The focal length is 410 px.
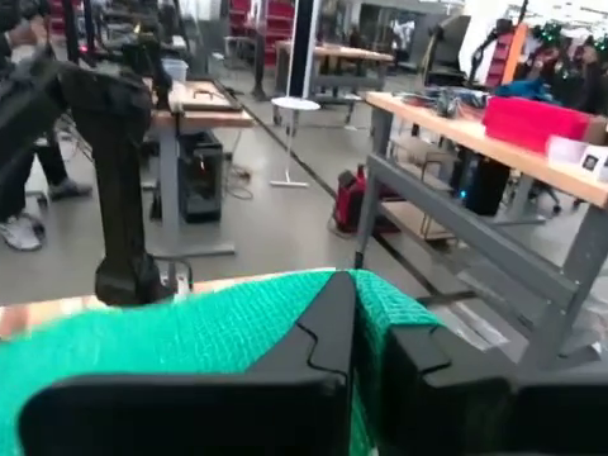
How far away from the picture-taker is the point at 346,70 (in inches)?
192.94

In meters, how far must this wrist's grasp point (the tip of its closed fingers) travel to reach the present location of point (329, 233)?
2.646

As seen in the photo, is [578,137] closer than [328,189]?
Yes

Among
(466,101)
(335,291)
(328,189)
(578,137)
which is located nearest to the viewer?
(335,291)

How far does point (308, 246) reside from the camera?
8.430 ft

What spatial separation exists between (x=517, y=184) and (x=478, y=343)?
1.771m

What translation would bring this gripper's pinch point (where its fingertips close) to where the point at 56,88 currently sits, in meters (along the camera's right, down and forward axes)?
(-0.242, -0.147, 0.270)

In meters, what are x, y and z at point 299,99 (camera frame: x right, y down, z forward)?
(-0.034, -1.034, 3.272)

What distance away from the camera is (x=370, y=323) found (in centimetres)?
8.8

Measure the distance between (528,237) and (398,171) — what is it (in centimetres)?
149.5

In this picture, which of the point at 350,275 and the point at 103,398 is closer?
the point at 103,398

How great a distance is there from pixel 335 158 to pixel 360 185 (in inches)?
65.72

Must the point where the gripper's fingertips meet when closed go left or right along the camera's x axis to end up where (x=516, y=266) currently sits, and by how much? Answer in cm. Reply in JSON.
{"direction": "right", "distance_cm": 64.4}

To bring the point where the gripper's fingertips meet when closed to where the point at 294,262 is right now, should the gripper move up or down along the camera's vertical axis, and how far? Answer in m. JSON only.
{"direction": "down", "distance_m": 0.184}

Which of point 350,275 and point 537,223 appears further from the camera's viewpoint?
point 537,223

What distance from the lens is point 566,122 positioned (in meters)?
1.110

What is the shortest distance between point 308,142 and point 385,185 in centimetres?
262.4

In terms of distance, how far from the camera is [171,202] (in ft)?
7.442

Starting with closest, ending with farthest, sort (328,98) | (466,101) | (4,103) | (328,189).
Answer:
(4,103) → (466,101) → (328,189) → (328,98)

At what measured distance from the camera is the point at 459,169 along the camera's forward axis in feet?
6.196

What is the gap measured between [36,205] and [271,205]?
1.532m

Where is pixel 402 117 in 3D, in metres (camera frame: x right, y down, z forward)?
(0.409, -0.461, 1.682)

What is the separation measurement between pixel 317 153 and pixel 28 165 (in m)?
2.607

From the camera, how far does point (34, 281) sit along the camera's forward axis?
2027 mm

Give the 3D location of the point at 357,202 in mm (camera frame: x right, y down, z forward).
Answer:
(345, -167, 2608)

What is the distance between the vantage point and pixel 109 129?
17.67 inches

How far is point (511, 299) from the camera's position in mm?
1363
